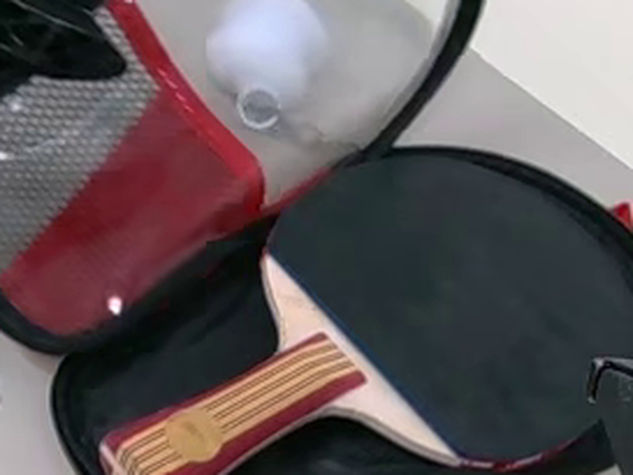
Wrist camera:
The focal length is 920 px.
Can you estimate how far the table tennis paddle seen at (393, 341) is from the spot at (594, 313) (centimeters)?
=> 9.3 cm
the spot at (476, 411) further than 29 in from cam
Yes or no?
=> no
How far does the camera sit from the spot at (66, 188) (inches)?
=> 13.4 in
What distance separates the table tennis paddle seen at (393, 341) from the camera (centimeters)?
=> 35.8 cm
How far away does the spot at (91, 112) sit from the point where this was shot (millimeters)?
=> 339 mm
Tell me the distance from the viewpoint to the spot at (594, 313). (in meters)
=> 0.394 m
